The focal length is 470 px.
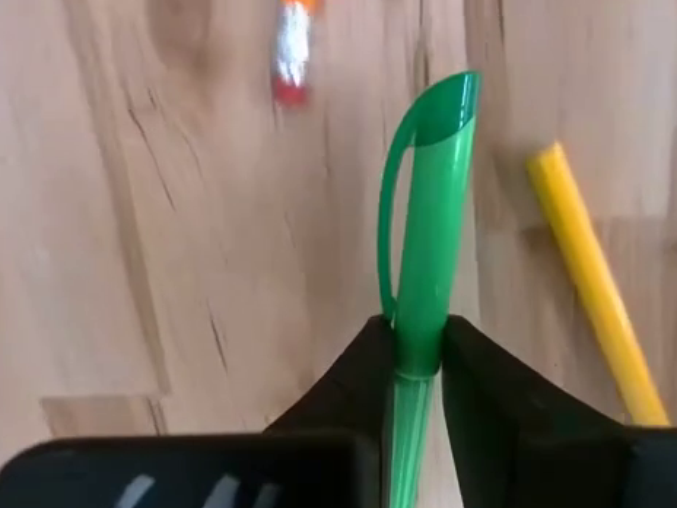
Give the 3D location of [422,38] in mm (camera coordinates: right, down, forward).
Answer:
(19, -49, 105)

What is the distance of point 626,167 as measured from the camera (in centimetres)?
10.2

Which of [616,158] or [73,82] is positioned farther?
[73,82]

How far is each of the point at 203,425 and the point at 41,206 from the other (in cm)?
7.5

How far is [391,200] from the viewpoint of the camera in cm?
10.9

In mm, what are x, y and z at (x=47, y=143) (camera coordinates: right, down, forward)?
(-76, -29, 130)

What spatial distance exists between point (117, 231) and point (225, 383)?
0.166ft

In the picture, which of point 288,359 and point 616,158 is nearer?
point 616,158

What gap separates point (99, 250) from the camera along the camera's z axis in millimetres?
134

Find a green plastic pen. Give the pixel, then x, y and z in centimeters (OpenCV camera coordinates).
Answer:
(422, 212), at (1.7, -0.8, 9.5)

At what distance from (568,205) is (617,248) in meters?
0.018

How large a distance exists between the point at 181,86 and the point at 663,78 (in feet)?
0.365

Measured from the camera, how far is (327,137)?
11.5 centimetres

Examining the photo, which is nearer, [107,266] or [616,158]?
[616,158]

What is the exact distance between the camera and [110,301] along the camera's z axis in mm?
137

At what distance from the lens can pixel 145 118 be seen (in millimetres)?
123

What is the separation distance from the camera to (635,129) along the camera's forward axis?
0.100 meters

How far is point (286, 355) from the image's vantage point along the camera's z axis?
12.9 cm
